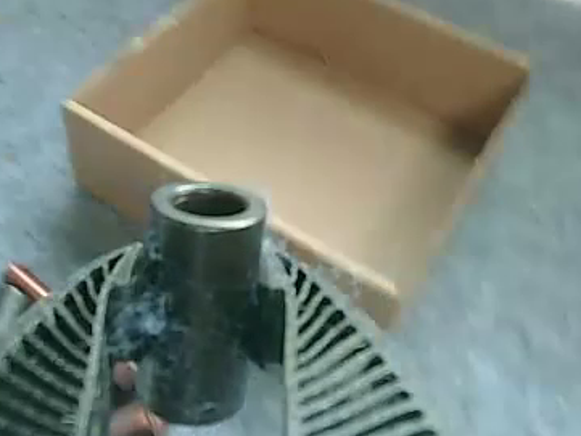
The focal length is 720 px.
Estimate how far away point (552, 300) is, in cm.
30.8
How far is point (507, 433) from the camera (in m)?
0.267
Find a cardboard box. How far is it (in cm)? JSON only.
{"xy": [293, 86], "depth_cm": 38.6}
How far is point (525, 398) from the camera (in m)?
0.277
